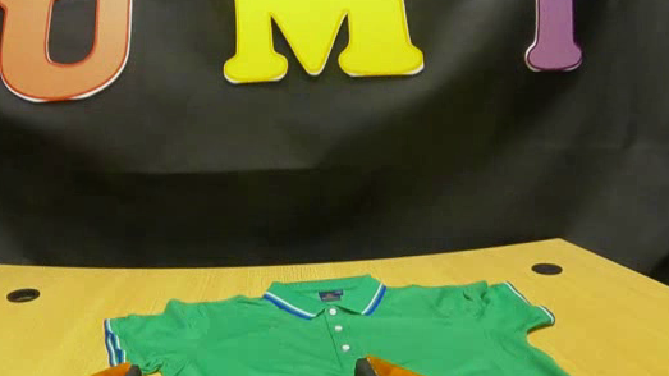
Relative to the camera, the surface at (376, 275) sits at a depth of 634 mm.
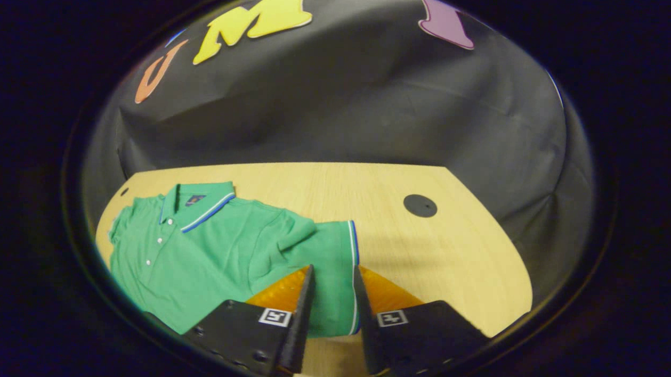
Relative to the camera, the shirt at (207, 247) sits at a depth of 146 mm.
